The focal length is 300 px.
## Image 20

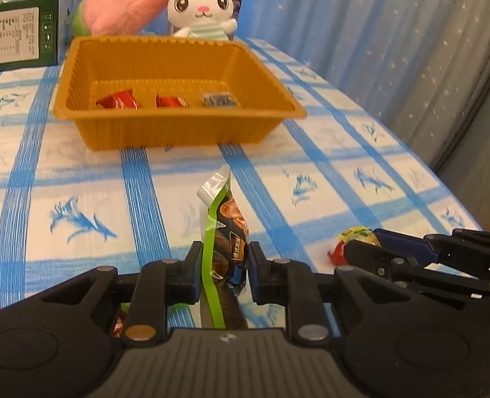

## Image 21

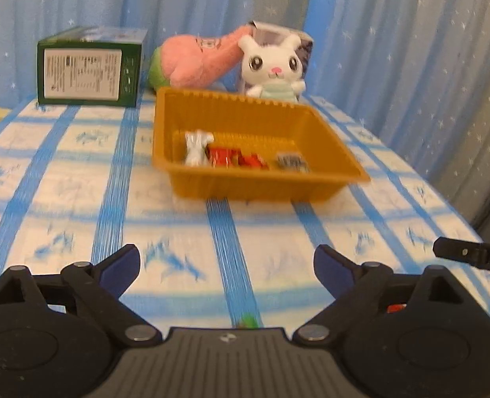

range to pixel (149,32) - 74.4 cm.
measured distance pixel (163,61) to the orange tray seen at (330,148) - 38.1 cm.
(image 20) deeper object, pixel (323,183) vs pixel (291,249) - Pixel (323,183).
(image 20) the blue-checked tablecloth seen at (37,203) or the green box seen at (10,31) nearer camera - The blue-checked tablecloth.
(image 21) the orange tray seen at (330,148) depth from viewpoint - 43.8 cm.
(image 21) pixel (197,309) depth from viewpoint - 24.0 cm.
